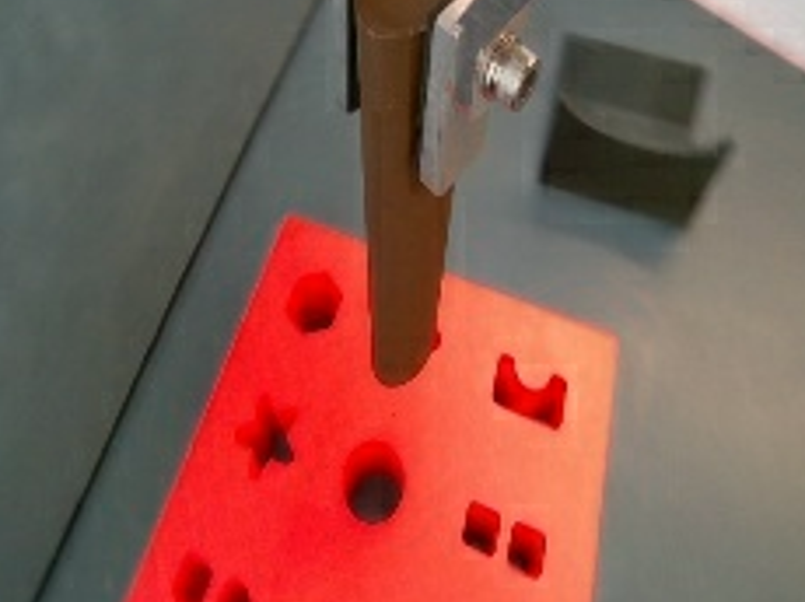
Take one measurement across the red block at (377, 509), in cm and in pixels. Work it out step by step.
Real size: about 22.7 cm
Endpoints: (195, 441), (592, 589)
Size in the image = sqrt((592 - 195)^2 + (589 - 441)^2) = 424 px
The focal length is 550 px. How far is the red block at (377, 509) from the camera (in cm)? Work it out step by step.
Distance = focal length * real size / size in the image = 550 * 22.7 / 424 = 29.4 cm
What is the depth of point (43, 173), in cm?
36.3
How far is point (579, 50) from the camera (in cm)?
47.5
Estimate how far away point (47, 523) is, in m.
0.34
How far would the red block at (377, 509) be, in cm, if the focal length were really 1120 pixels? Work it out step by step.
Distance = focal length * real size / size in the image = 1120 * 22.7 / 424 = 60.0 cm
